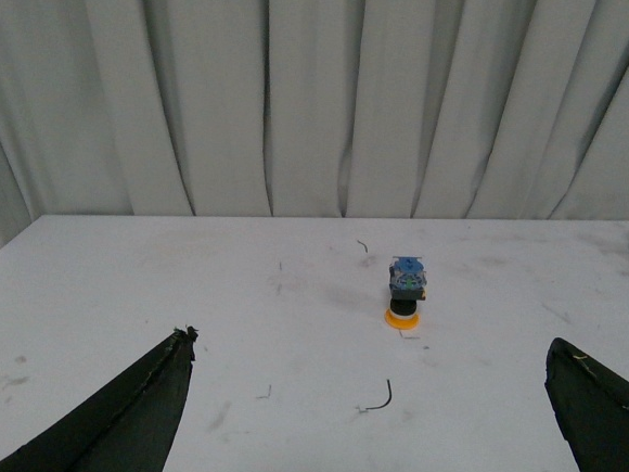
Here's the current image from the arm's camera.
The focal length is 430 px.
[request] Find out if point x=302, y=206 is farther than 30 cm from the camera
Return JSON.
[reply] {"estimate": true}
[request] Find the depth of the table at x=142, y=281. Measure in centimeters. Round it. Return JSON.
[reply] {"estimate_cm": 55}
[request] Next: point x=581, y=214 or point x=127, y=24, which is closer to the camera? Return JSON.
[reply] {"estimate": "point x=127, y=24"}
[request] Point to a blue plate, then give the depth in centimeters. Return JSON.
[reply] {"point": null, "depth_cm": null}
